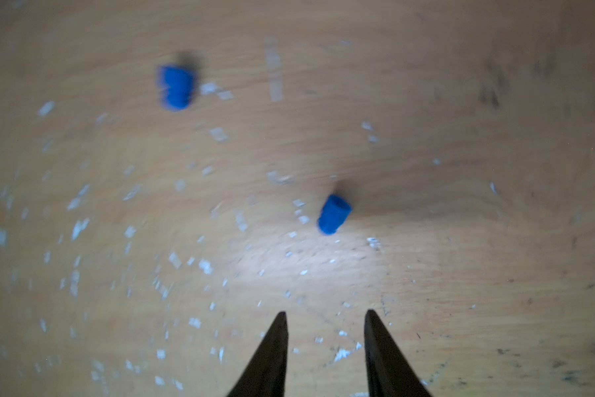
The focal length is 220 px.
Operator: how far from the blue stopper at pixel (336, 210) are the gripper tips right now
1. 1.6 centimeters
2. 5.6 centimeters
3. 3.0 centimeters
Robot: 2
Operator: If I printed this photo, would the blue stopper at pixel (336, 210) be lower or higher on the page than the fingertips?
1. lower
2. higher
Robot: 2
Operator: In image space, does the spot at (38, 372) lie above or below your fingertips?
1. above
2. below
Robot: 2
